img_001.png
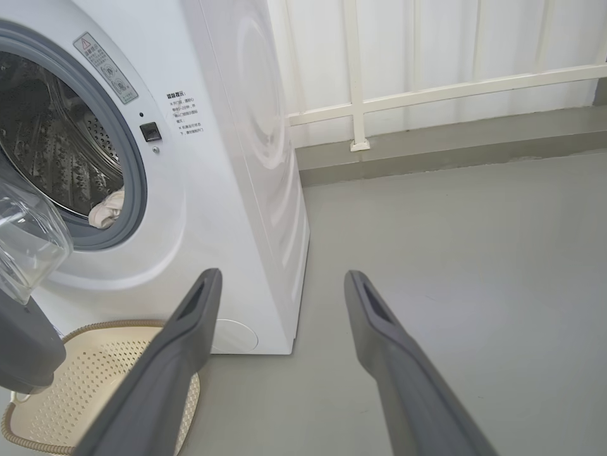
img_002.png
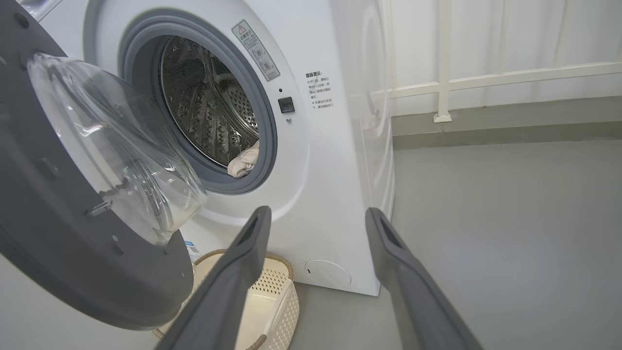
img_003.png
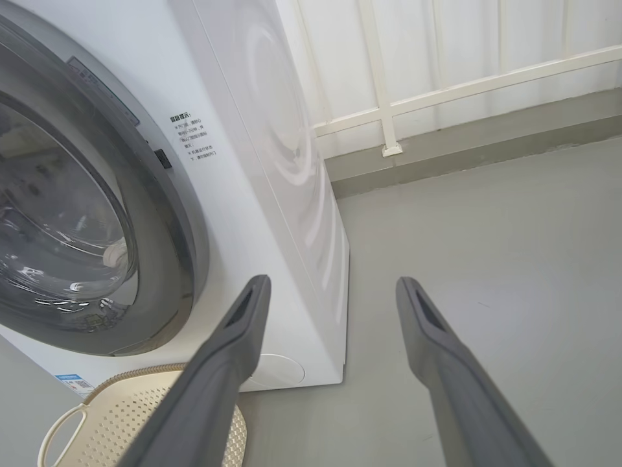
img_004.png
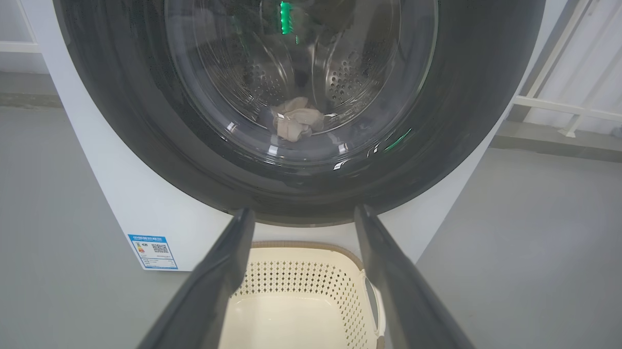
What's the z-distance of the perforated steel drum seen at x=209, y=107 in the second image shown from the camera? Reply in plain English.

65 cm from the camera.

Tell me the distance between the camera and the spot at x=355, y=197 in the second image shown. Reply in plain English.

The depth is 37 cm.

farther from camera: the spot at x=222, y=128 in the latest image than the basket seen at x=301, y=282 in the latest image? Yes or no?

No.

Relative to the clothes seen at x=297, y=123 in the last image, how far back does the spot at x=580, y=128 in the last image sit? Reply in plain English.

Just about 85 cm.

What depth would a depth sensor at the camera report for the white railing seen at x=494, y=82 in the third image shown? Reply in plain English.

About 95 cm.

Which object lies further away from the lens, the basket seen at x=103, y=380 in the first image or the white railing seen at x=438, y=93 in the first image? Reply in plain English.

the white railing

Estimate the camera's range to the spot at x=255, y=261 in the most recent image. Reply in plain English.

Maybe 47 cm.

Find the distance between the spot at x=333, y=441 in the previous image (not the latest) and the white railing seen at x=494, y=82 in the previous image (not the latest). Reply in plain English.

Just about 106 cm.

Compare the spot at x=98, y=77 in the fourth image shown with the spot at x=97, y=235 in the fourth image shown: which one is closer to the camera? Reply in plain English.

Should be the spot at x=98, y=77 in the fourth image shown.

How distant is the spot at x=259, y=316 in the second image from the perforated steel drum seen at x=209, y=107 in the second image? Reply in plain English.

Approximately 56 cm.

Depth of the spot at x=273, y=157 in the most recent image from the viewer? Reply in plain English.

It's 37 cm away.

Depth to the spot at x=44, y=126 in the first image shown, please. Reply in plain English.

I'd estimate 56 cm.

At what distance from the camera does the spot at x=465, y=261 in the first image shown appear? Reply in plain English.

Estimated at 71 cm.

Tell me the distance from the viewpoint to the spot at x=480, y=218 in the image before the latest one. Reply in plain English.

Its depth is about 79 cm.

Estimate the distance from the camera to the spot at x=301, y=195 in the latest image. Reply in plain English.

Roughly 36 cm.

